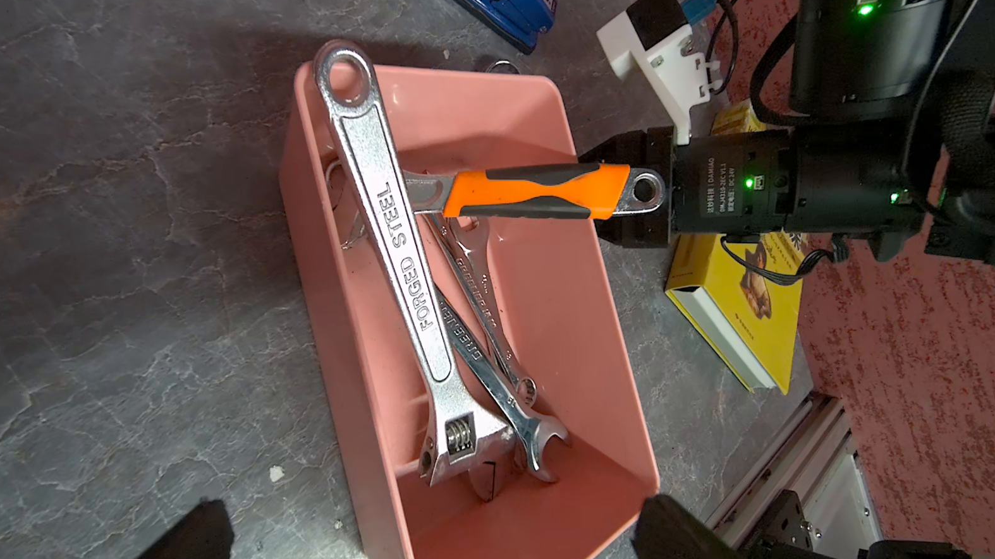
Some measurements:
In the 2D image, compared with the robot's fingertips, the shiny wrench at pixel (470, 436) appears higher.
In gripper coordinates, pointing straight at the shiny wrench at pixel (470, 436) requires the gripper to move down.
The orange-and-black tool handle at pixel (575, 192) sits 0.181 meters from the gripper's fingertips.
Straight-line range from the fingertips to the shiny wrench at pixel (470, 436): 0.159 meters.
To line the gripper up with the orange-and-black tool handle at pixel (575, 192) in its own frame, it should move 0.076 meters to the right and 0.022 meters up.
